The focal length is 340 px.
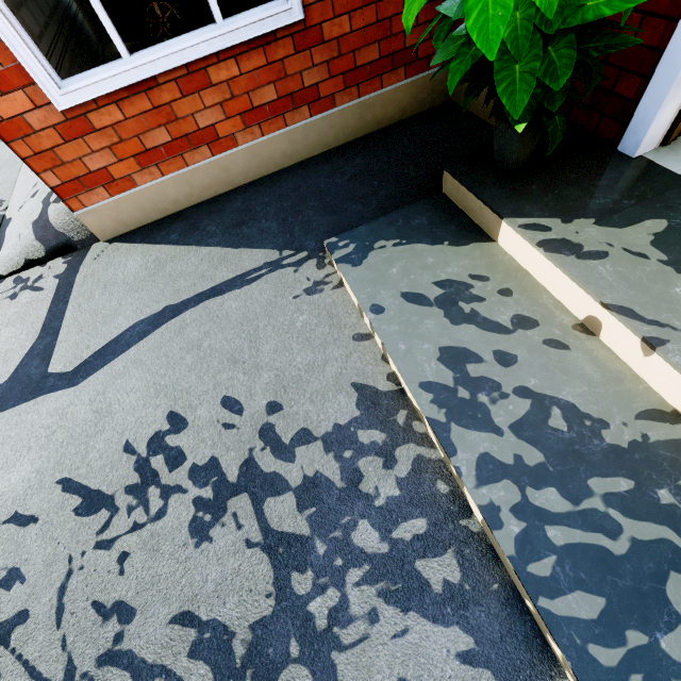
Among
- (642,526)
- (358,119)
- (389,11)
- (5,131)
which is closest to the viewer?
(642,526)

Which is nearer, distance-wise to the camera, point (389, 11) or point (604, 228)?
point (604, 228)

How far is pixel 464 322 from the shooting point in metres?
1.97

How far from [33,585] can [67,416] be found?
0.97 meters

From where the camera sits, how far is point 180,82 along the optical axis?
2713 millimetres

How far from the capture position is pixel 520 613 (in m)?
1.37

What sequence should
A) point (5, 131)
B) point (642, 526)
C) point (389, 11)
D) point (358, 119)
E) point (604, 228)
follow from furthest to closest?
point (358, 119), point (389, 11), point (5, 131), point (604, 228), point (642, 526)

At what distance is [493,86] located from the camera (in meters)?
1.98

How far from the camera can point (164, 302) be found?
109 inches

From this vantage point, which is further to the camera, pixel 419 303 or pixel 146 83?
pixel 146 83

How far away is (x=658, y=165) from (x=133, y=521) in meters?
3.70

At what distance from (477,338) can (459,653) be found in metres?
1.40

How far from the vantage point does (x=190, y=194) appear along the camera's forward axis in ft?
11.1

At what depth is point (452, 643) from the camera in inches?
53.7

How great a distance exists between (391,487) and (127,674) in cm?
142

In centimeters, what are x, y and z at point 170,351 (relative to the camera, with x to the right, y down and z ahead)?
(-123, 8, 247)

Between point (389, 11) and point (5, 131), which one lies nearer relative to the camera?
point (5, 131)

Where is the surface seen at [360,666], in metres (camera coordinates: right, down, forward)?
(0.08, 1.32, 1.38)

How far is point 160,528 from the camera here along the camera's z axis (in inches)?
71.4

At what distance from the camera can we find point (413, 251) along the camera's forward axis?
235 cm

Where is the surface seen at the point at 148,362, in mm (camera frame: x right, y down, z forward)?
(-1383, 157, 2451)

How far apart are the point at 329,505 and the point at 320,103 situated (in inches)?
134

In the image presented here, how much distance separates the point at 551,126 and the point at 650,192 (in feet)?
2.32
